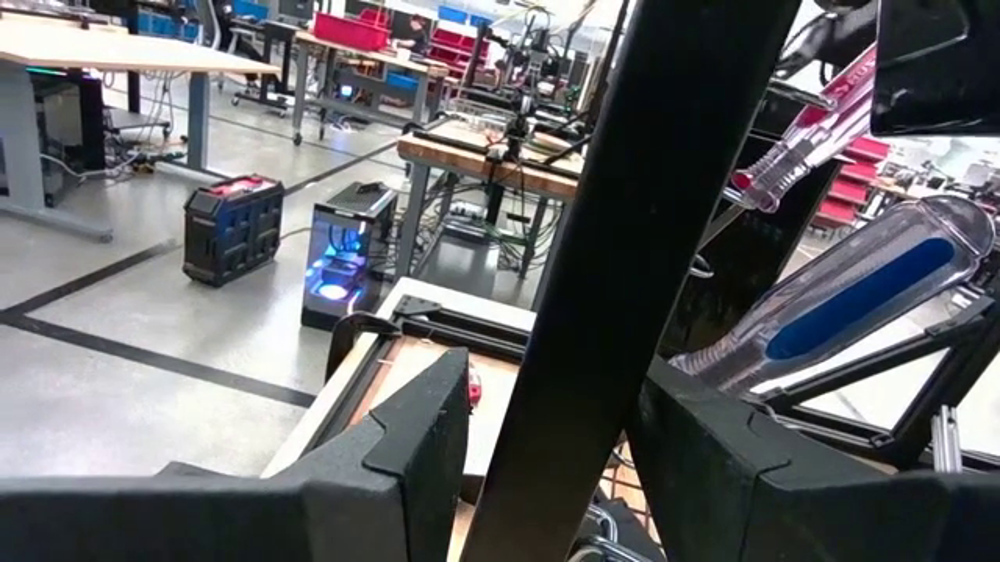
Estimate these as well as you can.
- the dark bar @ (703,47) left-right relation to gripper: Right
- up/down move to align with the dark bar @ (703,47) (tool frame): Up: 2.5 in
